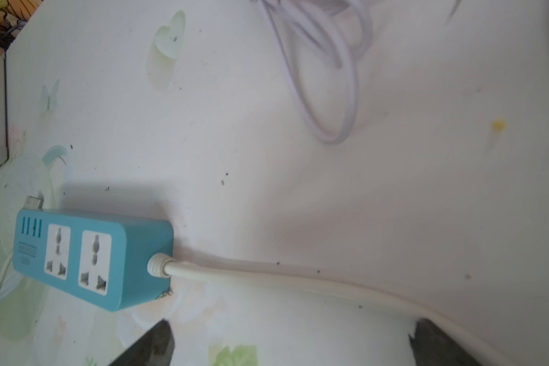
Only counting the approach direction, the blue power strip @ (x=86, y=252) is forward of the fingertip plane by 0.062 metres.
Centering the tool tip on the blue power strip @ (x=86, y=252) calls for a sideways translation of 0.136 metres to the left.
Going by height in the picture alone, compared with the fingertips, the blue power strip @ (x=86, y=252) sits higher.
